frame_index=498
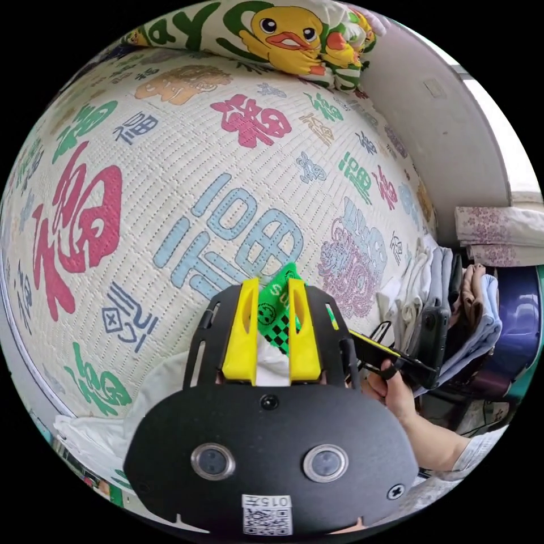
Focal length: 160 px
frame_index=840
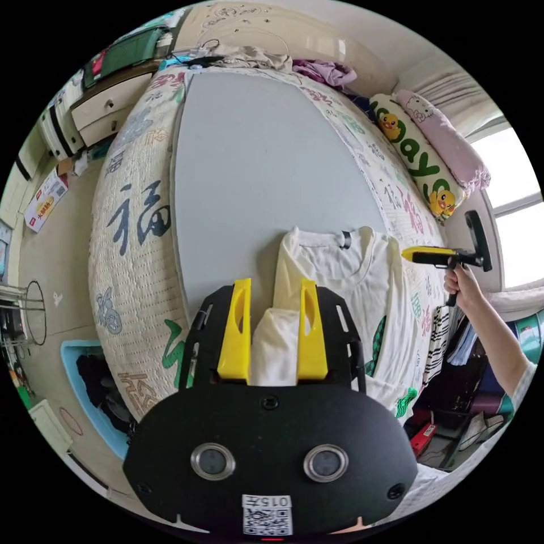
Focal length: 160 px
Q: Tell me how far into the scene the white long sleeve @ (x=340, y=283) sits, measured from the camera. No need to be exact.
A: 25 centimetres.
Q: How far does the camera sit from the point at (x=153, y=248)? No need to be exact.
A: 18 centimetres.
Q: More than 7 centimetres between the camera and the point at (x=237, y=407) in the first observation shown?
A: Nope.
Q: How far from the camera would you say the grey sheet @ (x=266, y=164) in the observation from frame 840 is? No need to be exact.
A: 23 centimetres.
